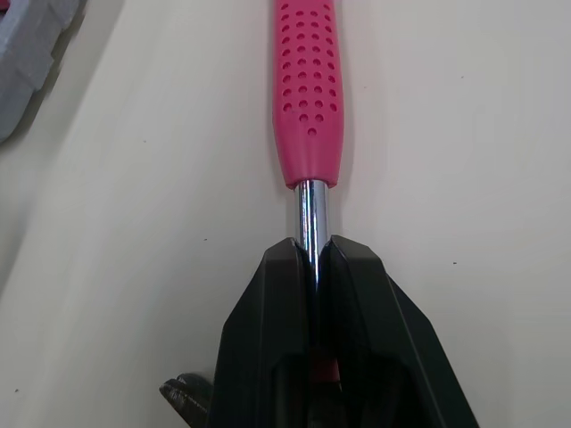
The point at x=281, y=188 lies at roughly 10.5 cm from the camera.
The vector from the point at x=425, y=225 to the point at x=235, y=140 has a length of 6.3 cm.
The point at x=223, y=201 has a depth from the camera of 10.4 cm.
